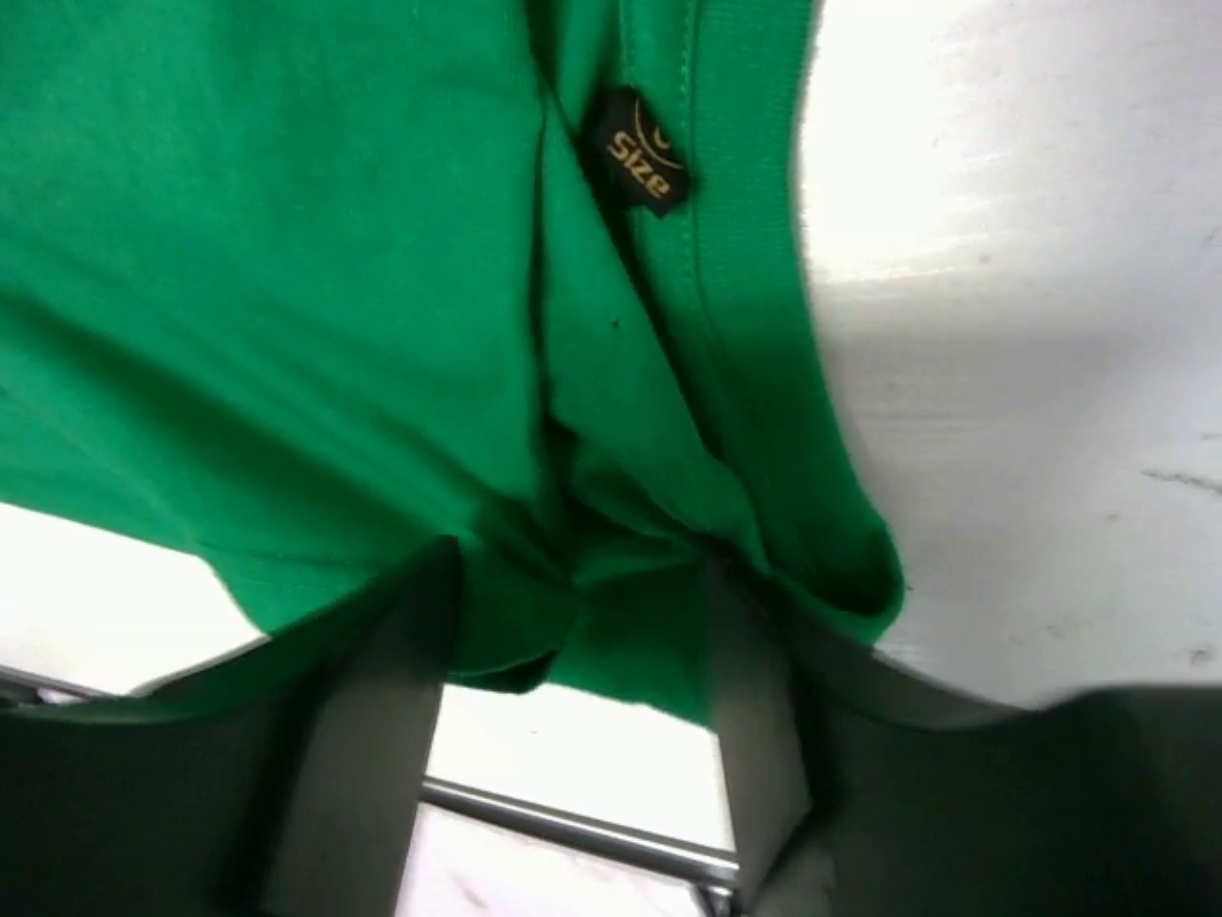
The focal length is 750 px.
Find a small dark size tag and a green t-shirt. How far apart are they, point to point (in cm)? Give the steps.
Small dark size tag: at (652, 176), depth ≈ 11.1 cm
Green t-shirt: at (337, 310), depth ≈ 14.4 cm
Difference across the image ≈ 6.0 cm
Depth difference = 14.4 − 11.1 = 3.3 cm
Straight-line distance = √(difference across the image² + depth difference²) = √(6.0² + 3.3²) = 6.8 cm
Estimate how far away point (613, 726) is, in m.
0.216
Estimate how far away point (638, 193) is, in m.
0.112
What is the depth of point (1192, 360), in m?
0.105
